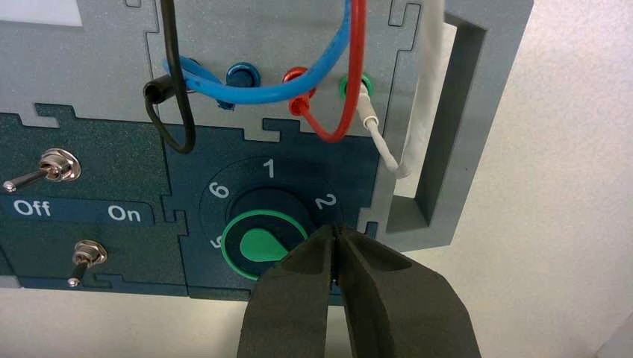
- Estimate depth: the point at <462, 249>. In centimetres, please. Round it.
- It's roughly 28 cm from the lens.
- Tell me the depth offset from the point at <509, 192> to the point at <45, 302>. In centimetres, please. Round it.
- By about 6 cm.
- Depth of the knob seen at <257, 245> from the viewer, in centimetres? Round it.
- 15 cm.
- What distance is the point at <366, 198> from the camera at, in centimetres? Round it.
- Roughly 16 cm from the viewpoint.
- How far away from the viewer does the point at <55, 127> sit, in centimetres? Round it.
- I'd say 14 cm.
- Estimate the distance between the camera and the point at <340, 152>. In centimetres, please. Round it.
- Looks like 15 cm.
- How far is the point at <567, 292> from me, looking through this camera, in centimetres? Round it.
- Approximately 31 cm.
